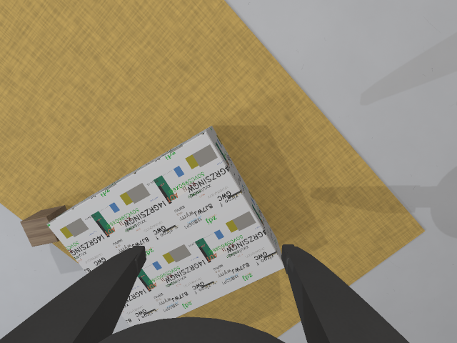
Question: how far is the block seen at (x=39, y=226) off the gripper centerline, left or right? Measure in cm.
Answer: Looks like 18.8 centimeters to the left.

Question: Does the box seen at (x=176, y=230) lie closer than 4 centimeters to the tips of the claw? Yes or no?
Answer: No

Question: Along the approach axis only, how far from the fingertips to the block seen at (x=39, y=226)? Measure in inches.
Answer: 4.1 inches in the pointing direction.

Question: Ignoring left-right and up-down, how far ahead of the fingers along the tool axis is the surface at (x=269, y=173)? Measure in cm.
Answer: Roughly 13.1 centimeters ahead of the tips.

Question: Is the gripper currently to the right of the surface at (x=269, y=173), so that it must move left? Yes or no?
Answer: No

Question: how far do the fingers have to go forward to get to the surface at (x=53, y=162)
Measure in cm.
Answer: 13.6 centimeters more.

